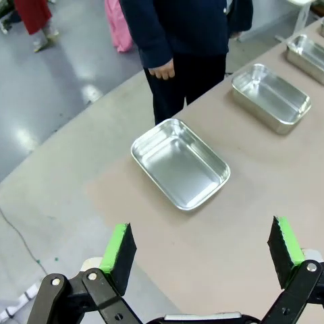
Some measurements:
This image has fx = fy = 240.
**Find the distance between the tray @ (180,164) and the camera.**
Its depth is about 51.9 centimetres.

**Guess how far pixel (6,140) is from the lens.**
I'd say 184.3 centimetres.

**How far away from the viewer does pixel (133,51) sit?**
It's about 214.5 centimetres away.

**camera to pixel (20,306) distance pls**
Approximately 115.9 centimetres.

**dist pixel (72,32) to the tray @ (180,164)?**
The distance is about 278.4 centimetres.

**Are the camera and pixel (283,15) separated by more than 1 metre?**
yes

